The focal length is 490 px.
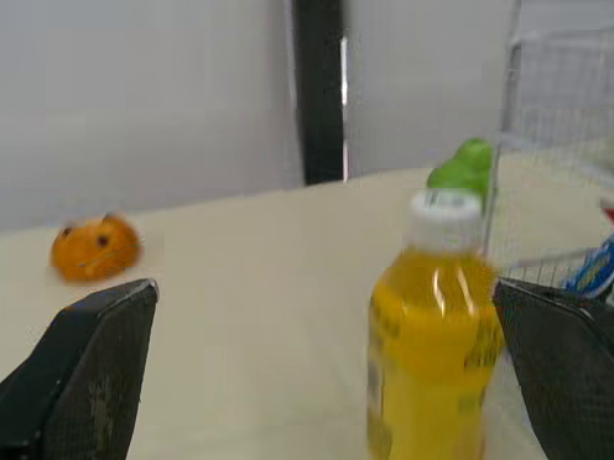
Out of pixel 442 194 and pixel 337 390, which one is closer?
pixel 442 194

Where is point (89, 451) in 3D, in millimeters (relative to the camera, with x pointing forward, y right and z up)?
(64, -30, -30)

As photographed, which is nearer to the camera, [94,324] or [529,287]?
[94,324]

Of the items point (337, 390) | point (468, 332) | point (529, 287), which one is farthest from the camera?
point (337, 390)

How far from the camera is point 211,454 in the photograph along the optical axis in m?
0.285

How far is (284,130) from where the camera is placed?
2.513ft

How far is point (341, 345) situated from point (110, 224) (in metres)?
0.260

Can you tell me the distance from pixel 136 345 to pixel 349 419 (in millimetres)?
246

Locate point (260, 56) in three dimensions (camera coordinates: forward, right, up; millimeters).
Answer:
(713, -68, 252)

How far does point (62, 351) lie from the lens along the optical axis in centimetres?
6.5

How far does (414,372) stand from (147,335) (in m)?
0.143

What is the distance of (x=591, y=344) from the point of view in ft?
0.236

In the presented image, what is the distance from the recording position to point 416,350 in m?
0.201

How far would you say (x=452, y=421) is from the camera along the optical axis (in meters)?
0.218

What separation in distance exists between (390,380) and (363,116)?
61.7 centimetres

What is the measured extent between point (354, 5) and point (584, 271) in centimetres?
55.5

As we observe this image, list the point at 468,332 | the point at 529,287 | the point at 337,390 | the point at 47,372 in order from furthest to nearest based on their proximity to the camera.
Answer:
the point at 337,390
the point at 468,332
the point at 529,287
the point at 47,372

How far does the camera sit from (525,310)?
9.1 cm

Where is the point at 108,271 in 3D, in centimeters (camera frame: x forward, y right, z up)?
(45.9, -19.1, -4.0)

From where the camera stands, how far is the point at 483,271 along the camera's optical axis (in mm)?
201

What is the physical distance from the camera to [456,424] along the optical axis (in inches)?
8.65

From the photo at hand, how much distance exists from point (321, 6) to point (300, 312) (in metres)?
0.458
